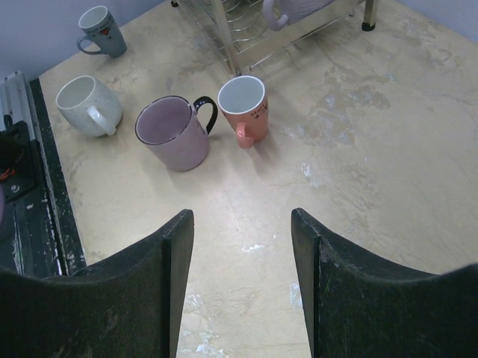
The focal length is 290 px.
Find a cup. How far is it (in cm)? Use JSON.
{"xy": [169, 130], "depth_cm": 47.8}
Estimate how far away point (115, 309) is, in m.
0.060
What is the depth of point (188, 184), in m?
0.466
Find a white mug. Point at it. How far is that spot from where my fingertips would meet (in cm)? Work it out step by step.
Where the fingertips would meet: pixel (241, 214), depth ≈ 15.0 cm
White mug: pixel (87, 104), depth ≈ 48.6 cm
Ahead = object depth - fingertip depth = 48.6 - 15.0 = 33.6 cm
Right of the fingertips ≈ -26.2 cm
Down from the fingertips ≈ -14.8 cm
Straight-line distance = sqrt(ahead^2 + right^2 + down^2) = sqrt(33.6^2 + (-26.2)^2 + (-14.8)^2) = 45.1 cm
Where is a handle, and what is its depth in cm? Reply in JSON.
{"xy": [110, 130], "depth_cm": 50.7}
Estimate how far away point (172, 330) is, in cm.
10.4
